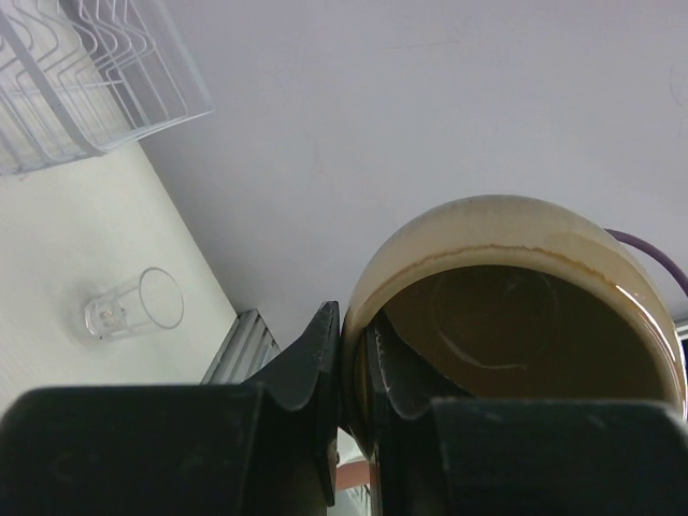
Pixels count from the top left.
Which one is deeper in the image, the spot at 468,260 or the mug at 516,312?
A: the mug at 516,312
B: the spot at 468,260
A
Which one is deeper in the image, the spot at 206,168 or the spot at 43,122?
A: the spot at 43,122
B: the spot at 206,168
B
Which one is deeper in the image, the spot at 528,384 or the spot at 618,372?
A: the spot at 618,372
B: the spot at 528,384
B
Which one is deeper in the image, the spot at 343,173 or the spot at 6,127?
A: the spot at 6,127
B: the spot at 343,173
B
How long would a straight line from the spot at 6,127 to the mug at 516,312 be?
A: 78.0 centimetres
B: 47.1 centimetres
B
